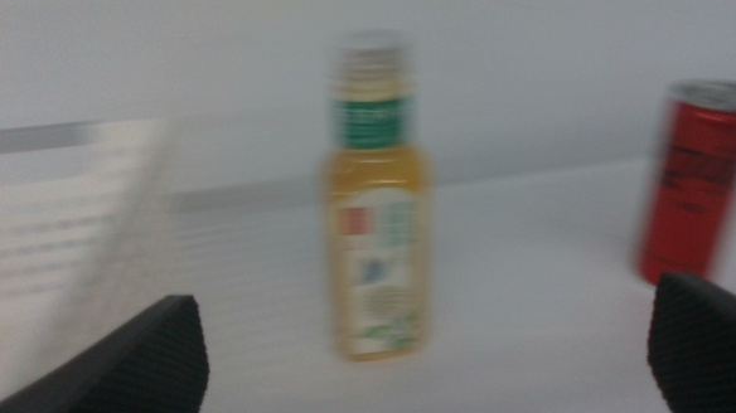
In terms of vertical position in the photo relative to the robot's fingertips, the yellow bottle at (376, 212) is further up.
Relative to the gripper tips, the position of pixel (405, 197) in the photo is higher.
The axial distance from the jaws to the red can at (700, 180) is 235 millimetres.
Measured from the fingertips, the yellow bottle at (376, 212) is 193 millimetres away.
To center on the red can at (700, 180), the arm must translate right.
